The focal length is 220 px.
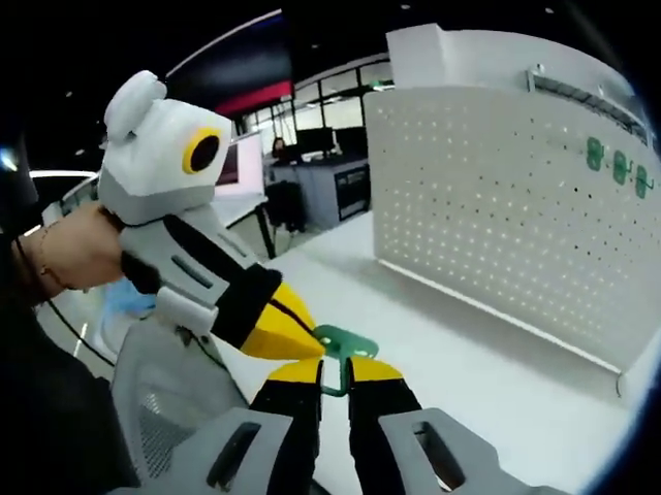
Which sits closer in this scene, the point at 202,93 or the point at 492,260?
the point at 492,260

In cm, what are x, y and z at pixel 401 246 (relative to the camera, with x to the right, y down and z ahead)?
(13.6, -1.8, 43.5)

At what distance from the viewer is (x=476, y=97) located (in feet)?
0.632

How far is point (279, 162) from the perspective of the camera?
275.9cm

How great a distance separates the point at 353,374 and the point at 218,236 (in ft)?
0.371

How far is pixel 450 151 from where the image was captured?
26.9 cm

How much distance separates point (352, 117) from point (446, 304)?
13.532ft

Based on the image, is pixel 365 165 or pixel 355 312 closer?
pixel 355 312

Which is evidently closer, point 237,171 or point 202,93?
point 202,93

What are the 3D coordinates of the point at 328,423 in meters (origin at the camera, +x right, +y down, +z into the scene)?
(-0.007, 0.209, 0.215)

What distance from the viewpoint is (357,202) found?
8.566 feet

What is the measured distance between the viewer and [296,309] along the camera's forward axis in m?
0.128

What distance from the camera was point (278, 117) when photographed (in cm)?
466.6

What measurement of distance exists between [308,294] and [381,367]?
14.15 inches

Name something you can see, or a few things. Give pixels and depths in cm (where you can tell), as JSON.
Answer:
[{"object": "grey mesh chair", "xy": [165, 397]}, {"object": "hook", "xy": [338, 350], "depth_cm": 12.1}]

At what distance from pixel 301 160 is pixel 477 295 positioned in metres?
2.762

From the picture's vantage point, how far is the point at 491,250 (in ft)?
0.934

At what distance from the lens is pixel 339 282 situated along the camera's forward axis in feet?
1.516
